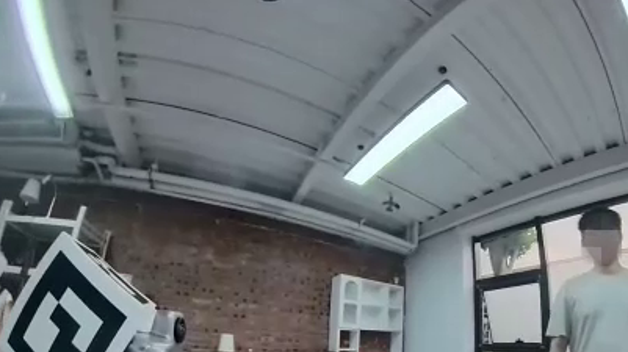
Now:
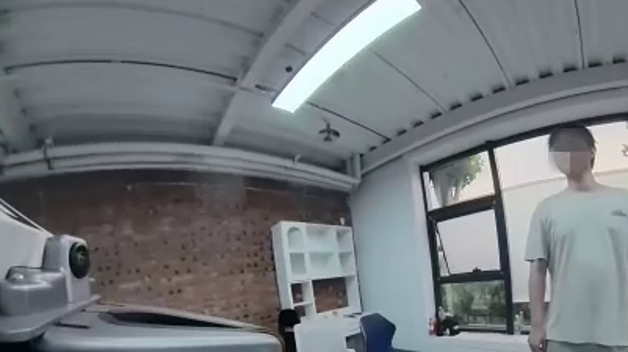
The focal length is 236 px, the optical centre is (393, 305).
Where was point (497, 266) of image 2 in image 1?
[538, 339]
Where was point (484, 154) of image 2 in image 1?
[534, 228]
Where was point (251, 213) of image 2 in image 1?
[317, 262]
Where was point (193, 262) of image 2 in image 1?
[260, 294]
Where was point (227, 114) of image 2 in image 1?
[307, 178]
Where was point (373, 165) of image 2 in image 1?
[429, 233]
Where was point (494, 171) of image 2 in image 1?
[540, 245]
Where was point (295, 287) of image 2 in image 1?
[344, 333]
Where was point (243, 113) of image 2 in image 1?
[321, 178]
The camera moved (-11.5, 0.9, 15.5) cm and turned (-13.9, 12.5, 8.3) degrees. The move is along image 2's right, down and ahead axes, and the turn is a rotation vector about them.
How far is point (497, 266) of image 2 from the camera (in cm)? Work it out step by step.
Same point in image 1: (538, 339)
Lens distortion: too large to triangulate
Estimated depth ≈ 255.0 cm
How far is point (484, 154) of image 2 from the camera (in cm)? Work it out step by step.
Same point in image 1: (534, 228)
Lens distortion: too large to triangulate
Estimated depth ≈ 233.7 cm
